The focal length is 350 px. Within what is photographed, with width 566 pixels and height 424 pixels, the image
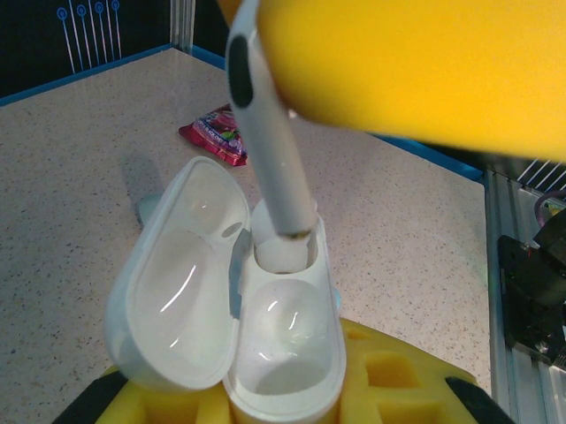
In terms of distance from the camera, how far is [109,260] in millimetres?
348

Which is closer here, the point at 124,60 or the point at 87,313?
the point at 87,313

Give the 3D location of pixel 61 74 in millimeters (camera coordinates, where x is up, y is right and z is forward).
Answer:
(235, -380, 584)

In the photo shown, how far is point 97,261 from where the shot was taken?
345 millimetres

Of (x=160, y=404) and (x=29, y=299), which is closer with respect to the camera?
(x=160, y=404)

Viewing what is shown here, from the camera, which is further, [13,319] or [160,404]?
[13,319]

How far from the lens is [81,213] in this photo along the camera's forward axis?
0.38 meters

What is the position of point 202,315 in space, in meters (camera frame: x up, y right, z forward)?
(-0.017, -0.013, 0.057)

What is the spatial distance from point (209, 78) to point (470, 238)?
21.91 inches

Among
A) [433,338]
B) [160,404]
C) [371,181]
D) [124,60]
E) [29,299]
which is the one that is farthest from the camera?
[124,60]

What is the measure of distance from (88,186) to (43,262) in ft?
0.37

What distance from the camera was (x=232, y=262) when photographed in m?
0.07

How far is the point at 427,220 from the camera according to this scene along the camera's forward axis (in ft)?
1.72

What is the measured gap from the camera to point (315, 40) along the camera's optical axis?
3.2cm

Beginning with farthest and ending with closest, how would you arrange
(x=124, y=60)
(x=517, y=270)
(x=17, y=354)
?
(x=124, y=60), (x=517, y=270), (x=17, y=354)

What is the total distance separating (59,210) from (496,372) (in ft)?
1.65

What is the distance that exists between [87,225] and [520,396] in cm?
48.8

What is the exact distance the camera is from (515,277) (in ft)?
1.47

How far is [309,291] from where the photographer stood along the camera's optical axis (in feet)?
0.23

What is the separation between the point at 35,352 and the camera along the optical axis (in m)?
0.28

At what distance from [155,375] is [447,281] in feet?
1.51

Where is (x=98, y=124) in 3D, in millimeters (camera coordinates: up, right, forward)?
(127, -270, 500)

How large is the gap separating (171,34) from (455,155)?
0.68m
